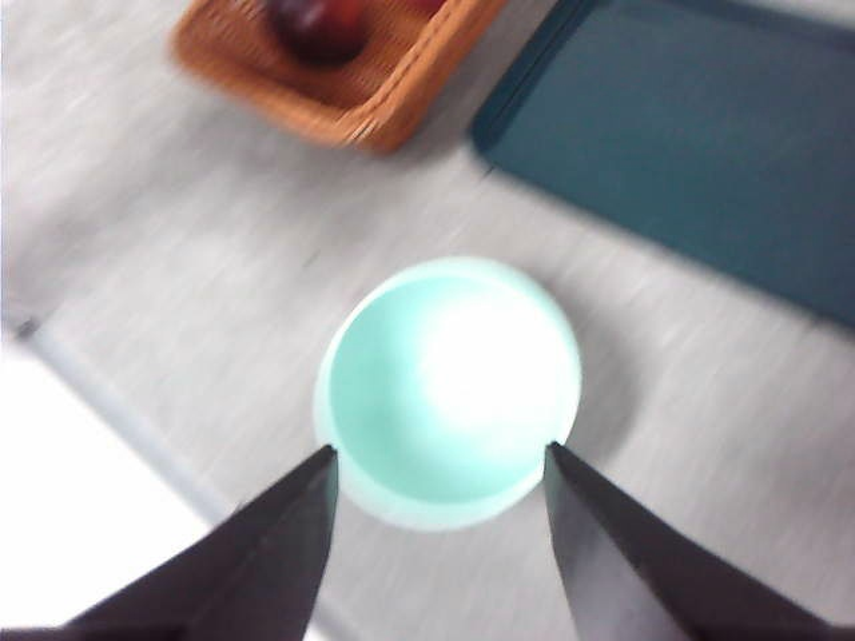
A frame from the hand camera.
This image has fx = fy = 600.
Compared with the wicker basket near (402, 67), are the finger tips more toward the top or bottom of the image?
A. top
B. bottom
B.

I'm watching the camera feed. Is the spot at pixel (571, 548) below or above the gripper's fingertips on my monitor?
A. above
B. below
B.

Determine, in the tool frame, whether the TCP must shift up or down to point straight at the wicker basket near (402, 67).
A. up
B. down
A.

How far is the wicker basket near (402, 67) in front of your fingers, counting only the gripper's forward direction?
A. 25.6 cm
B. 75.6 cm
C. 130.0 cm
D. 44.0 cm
A.

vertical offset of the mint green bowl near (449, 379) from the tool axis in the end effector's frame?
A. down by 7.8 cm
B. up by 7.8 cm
A.

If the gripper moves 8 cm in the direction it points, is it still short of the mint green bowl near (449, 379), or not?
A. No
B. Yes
B.

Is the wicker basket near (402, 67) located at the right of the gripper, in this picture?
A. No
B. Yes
A.

